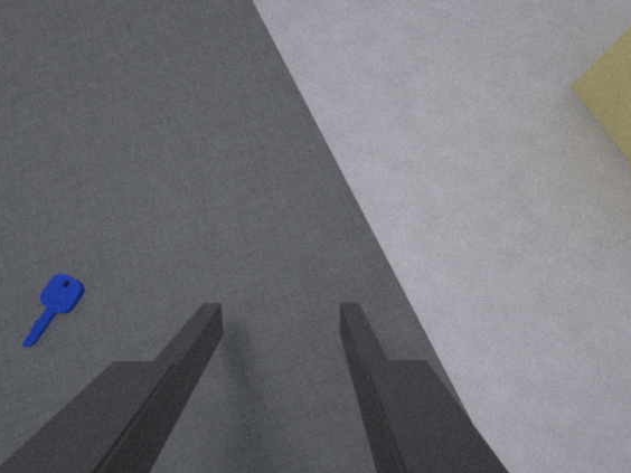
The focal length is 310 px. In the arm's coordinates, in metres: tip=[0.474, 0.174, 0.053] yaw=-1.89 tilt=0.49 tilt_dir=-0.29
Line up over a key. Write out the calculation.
Key: pixel (55, 303)
Going straight down, the gripper lands at: (283, 320)
Error right in the image ≈ -0.125 m
Error up in the image ≈ 0.010 m
Image right, in the arm's axes = (cos(yaw), sin(yaw)) = (cos(-1.89), sin(-1.89)) = (-0.314, -0.949)
Image up, in the arm's axes = (-sin(yaw), cos(yaw)) = (0.949, -0.314)
Move = error right * image right + error up * image up = -0.125 * (-0.314, -0.949) + 0.010 * (0.949, -0.314) = (0.049, 0.115) m
Goal = tip + move = (0.474, 0.174) + (0.049, 0.115) = (0.523, 0.289) m
Distance to move = sqrt(0.049^2 + 0.115^2) = 0.125 m
Lined up to begin with (within 0.02 m)? 0.125 >= 0.02, so no
